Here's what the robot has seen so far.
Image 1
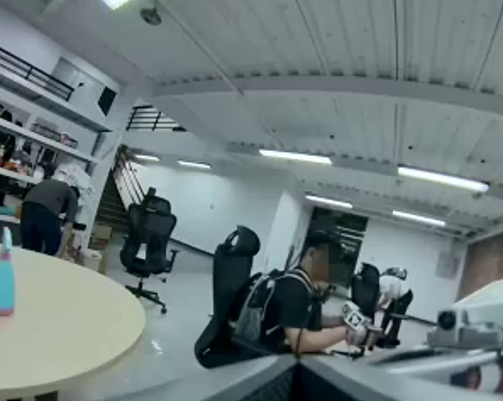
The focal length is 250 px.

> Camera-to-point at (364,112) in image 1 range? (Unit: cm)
About 281 cm
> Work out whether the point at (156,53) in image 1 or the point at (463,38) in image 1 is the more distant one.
The point at (156,53) in image 1
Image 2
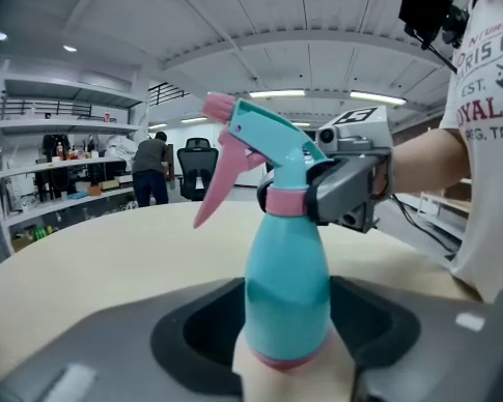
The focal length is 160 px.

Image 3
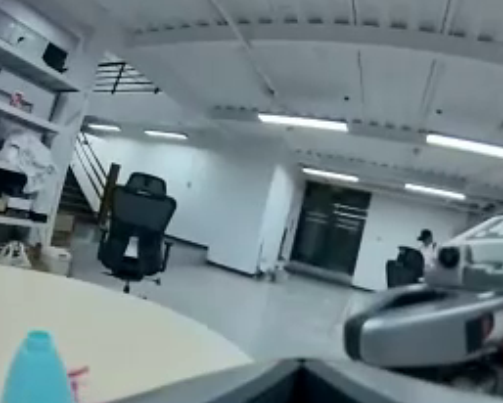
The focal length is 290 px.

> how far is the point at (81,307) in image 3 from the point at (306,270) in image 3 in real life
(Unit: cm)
About 503 cm
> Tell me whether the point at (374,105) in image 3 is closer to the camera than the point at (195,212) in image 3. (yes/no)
Yes
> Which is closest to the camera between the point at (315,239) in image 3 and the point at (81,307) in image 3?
The point at (81,307) in image 3
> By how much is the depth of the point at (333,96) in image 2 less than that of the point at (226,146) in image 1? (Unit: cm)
225 cm
